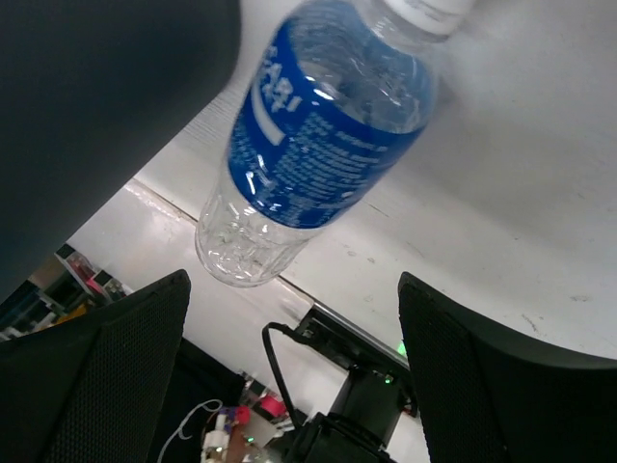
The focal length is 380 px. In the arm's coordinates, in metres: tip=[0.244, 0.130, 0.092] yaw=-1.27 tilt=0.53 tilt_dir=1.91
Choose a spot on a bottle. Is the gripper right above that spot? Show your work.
Bottle: pixel (341, 95)
Going straight down, the gripper lands at: (327, 231)
Gap right in the picture ≈ 0.002 m
Gap up in the picture ≈ 0.066 m
Picture right, in the arm's axes = (cos(yaw), sin(yaw)) = (cos(-1.27), sin(-1.27)) = (0.296, -0.955)
Picture up, in the arm's axes = (-sin(yaw), cos(yaw)) = (0.955, 0.296)
Move = gap right × picture right + gap up × picture up = 0.002 × (0.296, -0.955) + 0.066 × (0.955, 0.296) = (0.064, 0.018) m
Target = tip + move = (0.244, 0.130) + (0.064, 0.018) = (0.308, 0.148) m
Distance to move = √(0.064² + 0.018²) = 0.066 m
Lined up (within 0.02 m)? 0.066 ≥ 0.02, so no
